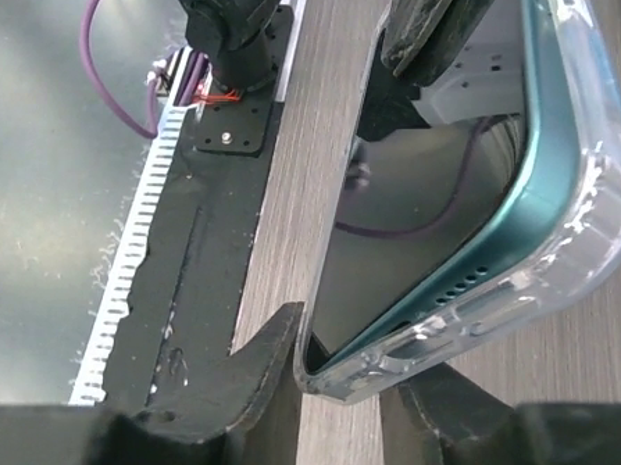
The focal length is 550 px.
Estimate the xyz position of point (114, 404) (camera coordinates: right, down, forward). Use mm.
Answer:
(-162, 143, 454)

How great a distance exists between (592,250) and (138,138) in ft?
1.857

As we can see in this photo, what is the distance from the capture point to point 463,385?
3.54 inches

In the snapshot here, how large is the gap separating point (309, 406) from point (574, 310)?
0.231 metres

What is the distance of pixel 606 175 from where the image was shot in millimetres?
62

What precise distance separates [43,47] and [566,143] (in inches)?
28.05

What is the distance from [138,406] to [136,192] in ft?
0.684

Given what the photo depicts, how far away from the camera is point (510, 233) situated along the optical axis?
0.214ft

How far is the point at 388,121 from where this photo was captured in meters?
0.147

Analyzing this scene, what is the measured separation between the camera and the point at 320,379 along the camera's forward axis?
102 mm

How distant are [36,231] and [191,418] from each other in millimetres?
532

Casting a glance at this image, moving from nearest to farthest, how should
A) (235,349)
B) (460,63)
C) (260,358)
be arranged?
1. (260,358)
2. (460,63)
3. (235,349)

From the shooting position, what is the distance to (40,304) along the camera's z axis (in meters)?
0.508

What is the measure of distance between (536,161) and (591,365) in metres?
0.412

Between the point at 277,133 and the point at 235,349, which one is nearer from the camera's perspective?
the point at 235,349

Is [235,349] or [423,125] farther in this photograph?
[235,349]

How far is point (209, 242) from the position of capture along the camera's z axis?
1.676 feet

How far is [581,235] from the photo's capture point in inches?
2.44

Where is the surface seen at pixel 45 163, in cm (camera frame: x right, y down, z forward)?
(-27.2, -7.1, 58.2)

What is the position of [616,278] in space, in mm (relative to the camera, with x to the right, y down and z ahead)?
(257, 38, 437)

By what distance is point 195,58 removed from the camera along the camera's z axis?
624 mm

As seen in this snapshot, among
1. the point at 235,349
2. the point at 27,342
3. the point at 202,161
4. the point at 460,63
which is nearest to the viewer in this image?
the point at 460,63

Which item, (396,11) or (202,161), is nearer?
(396,11)
